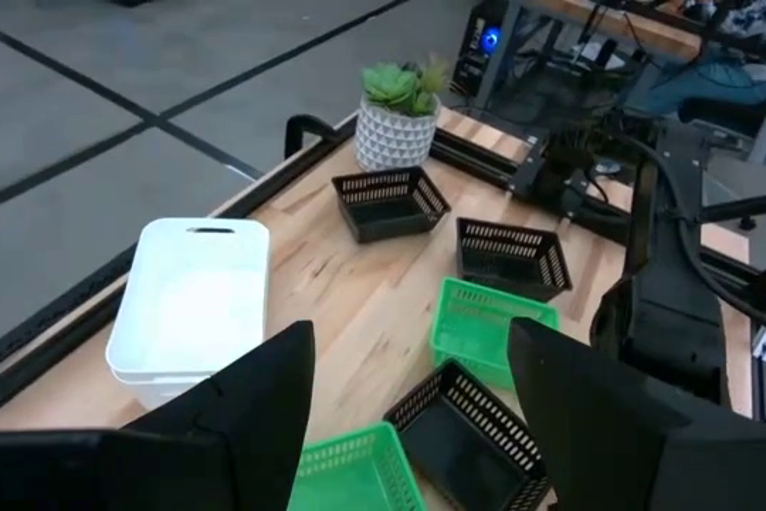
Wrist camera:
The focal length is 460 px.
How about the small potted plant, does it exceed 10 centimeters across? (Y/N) Y
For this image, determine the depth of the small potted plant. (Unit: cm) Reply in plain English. The small potted plant sits 72.3 centimeters from the camera.
